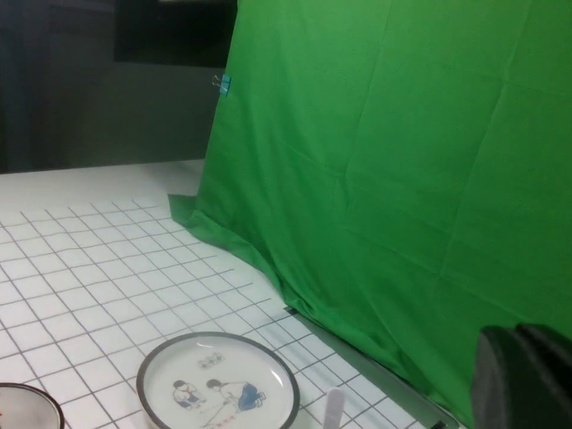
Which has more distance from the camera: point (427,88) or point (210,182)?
point (210,182)
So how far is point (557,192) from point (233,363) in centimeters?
44.2
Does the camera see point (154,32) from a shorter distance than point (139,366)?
No.
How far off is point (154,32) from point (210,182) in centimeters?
43.4
